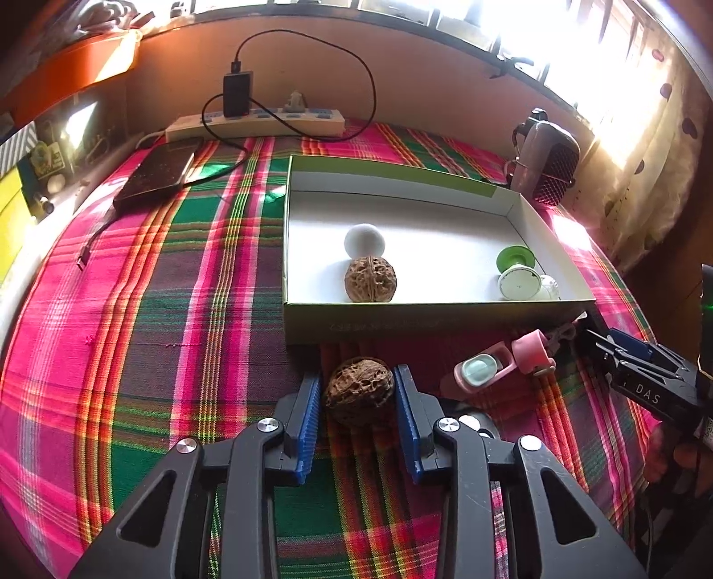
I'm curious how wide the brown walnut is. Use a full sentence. A grasp on the brown walnut requires a jaw opening of about 1.0 inches.
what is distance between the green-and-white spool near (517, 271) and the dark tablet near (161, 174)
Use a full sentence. As the crow flies, the green-and-white spool to the dark tablet is 12.6 inches.
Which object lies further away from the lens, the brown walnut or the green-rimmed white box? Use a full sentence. Between the brown walnut and the green-rimmed white box, the one lying at greater depth is the green-rimmed white box.
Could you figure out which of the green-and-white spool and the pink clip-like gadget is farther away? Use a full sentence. Comparing the green-and-white spool with the pink clip-like gadget, the object at greater depth is the green-and-white spool.
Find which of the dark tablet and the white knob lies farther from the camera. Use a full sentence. Depth comparison of the dark tablet and the white knob: the farther is the dark tablet.
